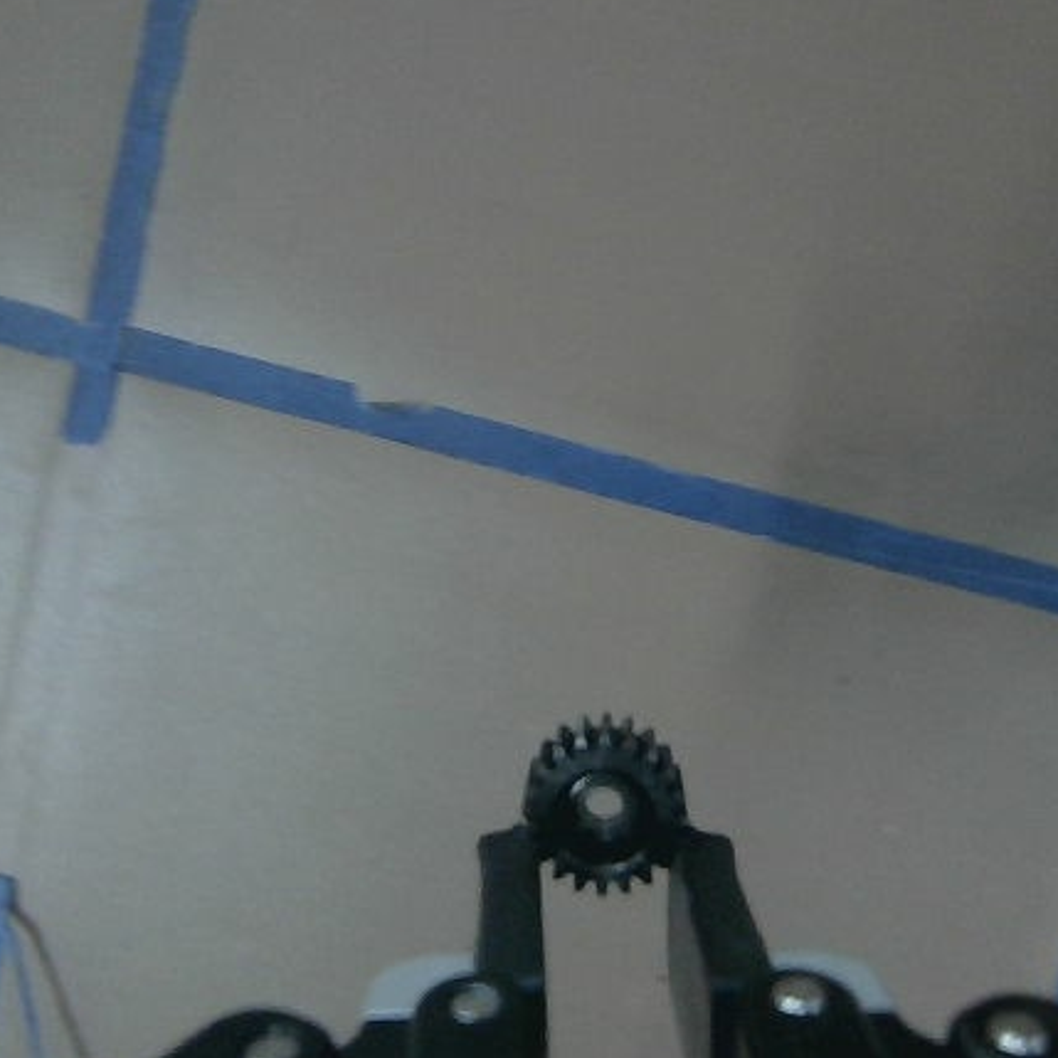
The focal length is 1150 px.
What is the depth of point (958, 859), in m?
0.259
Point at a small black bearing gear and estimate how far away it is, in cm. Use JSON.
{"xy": [602, 795], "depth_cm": 15.5}
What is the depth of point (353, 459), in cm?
24.9
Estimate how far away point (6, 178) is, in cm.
24.2
